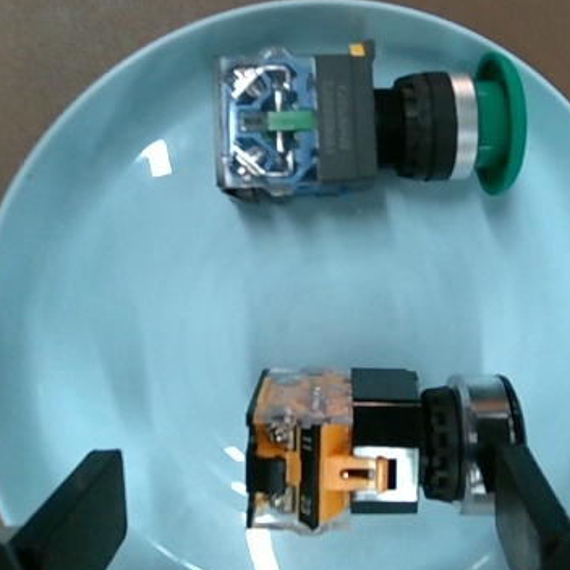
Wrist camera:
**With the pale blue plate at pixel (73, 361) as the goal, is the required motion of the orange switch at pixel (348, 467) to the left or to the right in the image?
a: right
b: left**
b: left

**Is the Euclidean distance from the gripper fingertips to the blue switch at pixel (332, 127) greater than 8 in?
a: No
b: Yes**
a: No

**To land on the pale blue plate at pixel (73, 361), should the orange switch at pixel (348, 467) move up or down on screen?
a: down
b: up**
b: up

